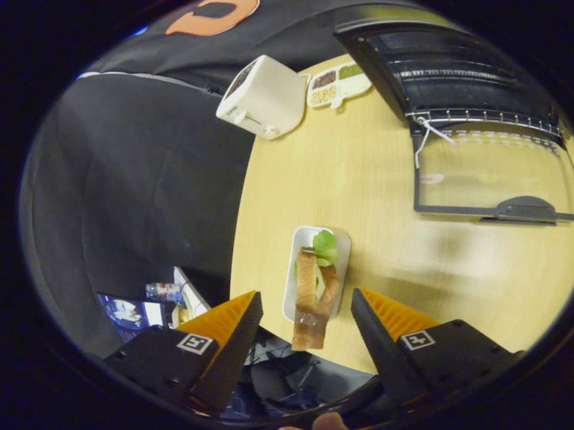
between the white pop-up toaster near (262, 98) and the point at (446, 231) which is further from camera Farther: the white pop-up toaster near (262, 98)
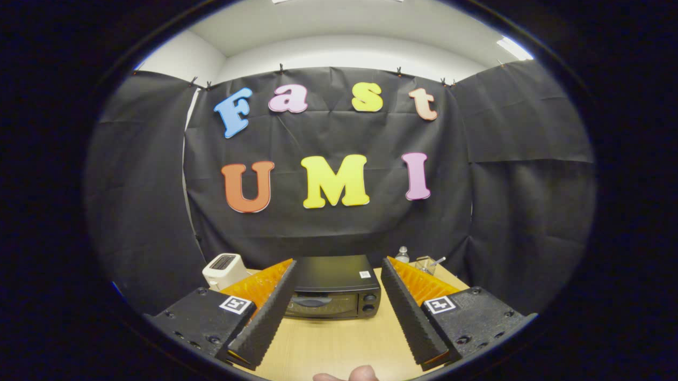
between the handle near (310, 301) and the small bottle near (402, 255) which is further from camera Farther: the small bottle
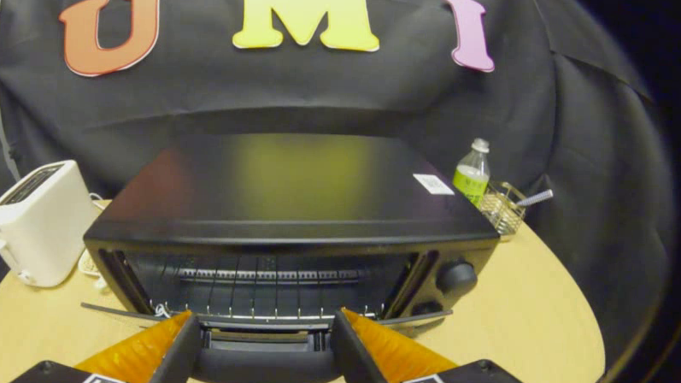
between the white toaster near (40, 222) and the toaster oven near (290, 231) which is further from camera Farther: the white toaster
